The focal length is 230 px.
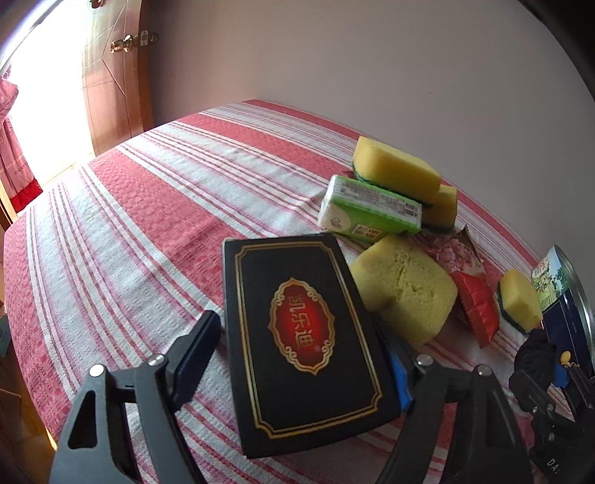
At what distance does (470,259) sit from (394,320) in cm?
10.9

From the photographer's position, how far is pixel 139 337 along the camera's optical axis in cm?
10.1

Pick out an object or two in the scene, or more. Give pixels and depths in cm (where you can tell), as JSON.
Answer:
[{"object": "black box", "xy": [301, 335], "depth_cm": 8.4}, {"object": "wooden door", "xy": [115, 74]}, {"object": "plain yellow sponge block", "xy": [405, 283], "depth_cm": 12.3}, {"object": "green tissue pack", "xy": [367, 207], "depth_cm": 13.8}]

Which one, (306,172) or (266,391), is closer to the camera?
(266,391)

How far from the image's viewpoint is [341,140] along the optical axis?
1.081 ft

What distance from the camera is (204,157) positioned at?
232 millimetres

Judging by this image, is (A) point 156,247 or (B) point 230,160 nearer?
(A) point 156,247

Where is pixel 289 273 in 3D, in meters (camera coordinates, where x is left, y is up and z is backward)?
(0.002, -0.009, -0.102)

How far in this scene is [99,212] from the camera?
0.15 metres

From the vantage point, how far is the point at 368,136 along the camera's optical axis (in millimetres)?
385

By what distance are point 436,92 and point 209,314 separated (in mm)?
457

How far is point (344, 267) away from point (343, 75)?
0.43m

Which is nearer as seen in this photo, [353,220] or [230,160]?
[353,220]

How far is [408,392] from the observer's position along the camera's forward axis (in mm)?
61

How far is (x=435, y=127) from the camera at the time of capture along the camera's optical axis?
310 mm

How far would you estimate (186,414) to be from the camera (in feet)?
0.27

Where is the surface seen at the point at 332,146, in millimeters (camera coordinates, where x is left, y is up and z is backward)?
(-56, 154, -303)

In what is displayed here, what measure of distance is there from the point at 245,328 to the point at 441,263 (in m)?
0.16
